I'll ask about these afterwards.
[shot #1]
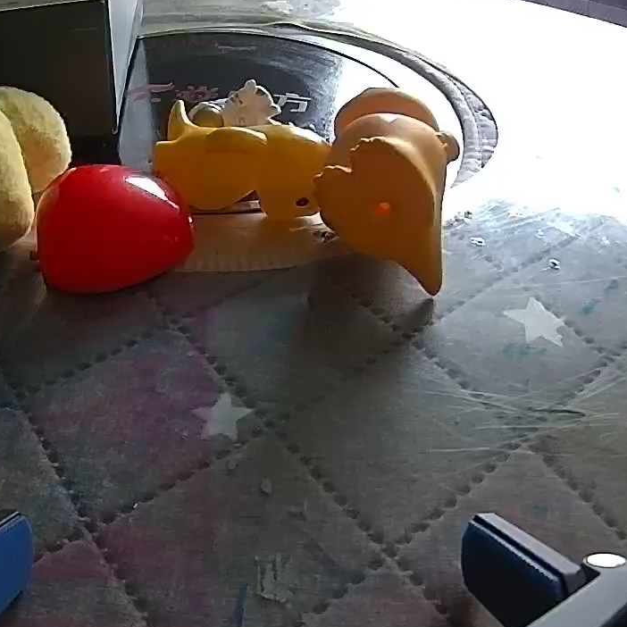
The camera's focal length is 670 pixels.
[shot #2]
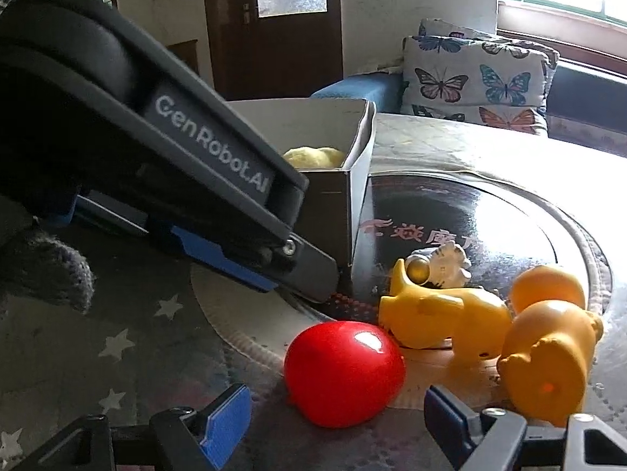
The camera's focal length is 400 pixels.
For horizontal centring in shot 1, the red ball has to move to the right.
